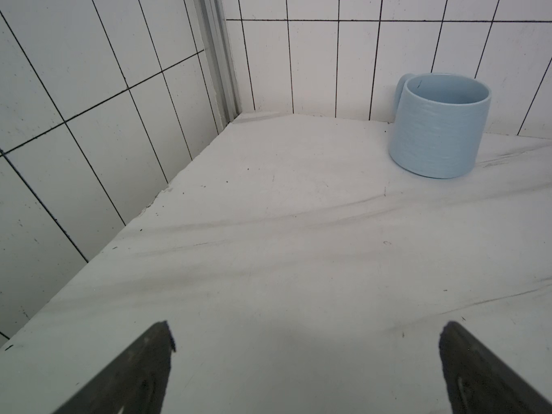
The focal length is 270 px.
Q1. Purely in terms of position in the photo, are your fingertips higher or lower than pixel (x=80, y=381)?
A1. The fingertips are higher in the photo.

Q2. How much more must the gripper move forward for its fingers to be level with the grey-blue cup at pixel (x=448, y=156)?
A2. Close to 21.2 centimeters.

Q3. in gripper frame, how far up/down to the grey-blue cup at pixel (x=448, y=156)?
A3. It's 2.6 centimeters down.

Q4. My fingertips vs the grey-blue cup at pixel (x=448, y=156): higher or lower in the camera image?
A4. In the camera image, the fingertips appear lower than the grey-blue cup at pixel (x=448, y=156).

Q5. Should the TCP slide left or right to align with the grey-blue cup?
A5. Right, no doubt.

